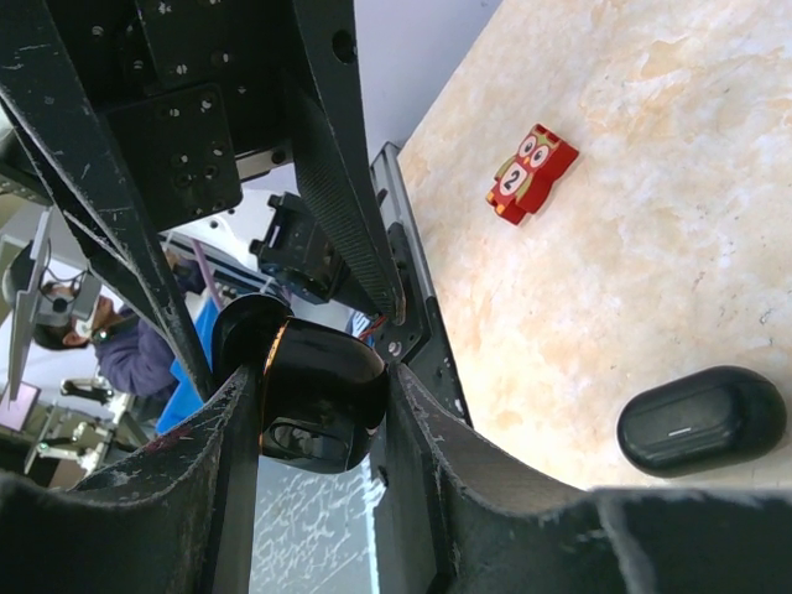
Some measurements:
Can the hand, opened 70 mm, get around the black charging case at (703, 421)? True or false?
True.
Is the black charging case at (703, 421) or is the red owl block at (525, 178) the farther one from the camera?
red owl block
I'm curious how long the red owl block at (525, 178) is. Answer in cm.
7
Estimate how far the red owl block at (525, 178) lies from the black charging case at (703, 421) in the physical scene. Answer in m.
0.24
